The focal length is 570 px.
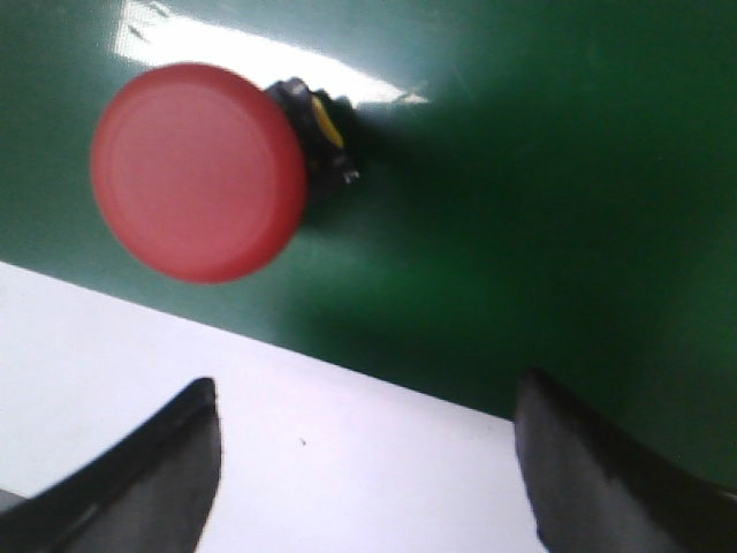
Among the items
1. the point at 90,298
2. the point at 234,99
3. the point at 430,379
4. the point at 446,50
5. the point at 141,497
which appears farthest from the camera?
the point at 90,298

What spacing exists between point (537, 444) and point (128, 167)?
8.5cm

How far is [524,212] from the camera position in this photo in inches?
6.67

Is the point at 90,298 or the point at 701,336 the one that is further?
the point at 90,298

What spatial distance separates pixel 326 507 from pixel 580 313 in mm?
169

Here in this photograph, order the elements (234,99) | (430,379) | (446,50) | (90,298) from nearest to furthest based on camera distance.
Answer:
(234,99) → (446,50) → (430,379) → (90,298)

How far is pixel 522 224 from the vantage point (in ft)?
0.56

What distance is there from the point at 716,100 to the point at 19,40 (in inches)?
7.97

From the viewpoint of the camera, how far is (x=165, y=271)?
107 mm

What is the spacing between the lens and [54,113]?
6.85 inches

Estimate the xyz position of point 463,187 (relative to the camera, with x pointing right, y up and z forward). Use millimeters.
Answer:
(29, 23, 169)

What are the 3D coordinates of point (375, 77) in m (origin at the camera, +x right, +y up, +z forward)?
(0.003, 0.054, 0.165)

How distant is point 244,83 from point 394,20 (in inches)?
3.04

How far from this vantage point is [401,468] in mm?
270

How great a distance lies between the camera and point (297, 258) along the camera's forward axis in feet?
0.58

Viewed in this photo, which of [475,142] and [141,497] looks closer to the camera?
[141,497]

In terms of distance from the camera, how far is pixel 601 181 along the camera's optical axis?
0.17 metres

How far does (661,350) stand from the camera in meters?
0.17

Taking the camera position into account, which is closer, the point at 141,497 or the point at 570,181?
the point at 141,497

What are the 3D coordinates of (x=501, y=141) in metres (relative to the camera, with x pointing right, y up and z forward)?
(0.040, 0.035, 0.166)

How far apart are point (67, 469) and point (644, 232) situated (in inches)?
10.99

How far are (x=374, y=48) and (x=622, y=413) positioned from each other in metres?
0.14

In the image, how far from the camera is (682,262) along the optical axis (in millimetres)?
169
